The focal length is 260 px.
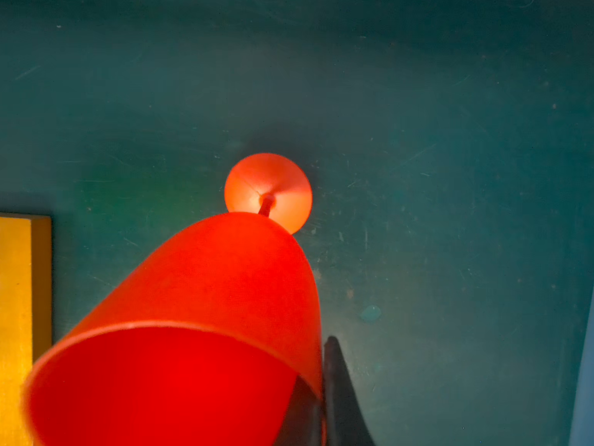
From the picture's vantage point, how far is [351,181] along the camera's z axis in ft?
0.788

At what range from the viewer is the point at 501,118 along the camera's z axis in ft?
0.749

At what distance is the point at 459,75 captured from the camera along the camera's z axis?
0.223m

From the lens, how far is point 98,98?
0.760 ft

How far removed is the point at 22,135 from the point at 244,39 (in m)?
0.207

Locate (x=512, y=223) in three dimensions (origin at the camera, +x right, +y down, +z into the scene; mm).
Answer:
(218, 0, 244)

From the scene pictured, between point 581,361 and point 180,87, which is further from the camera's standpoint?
point 581,361

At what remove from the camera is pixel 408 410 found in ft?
0.906

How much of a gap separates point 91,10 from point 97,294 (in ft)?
0.760

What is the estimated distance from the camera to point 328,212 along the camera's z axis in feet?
0.804

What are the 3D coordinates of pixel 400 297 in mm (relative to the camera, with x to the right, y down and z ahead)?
(106, 69, 257)

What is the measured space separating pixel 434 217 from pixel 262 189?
0.167m

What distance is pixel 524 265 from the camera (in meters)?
0.250

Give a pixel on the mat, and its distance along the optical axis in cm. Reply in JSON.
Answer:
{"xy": [406, 186], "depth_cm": 24.0}

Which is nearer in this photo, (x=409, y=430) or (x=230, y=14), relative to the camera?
(x=230, y=14)

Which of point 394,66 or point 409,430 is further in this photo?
point 409,430

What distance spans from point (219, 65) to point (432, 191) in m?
0.225

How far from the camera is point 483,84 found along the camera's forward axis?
22.4 cm
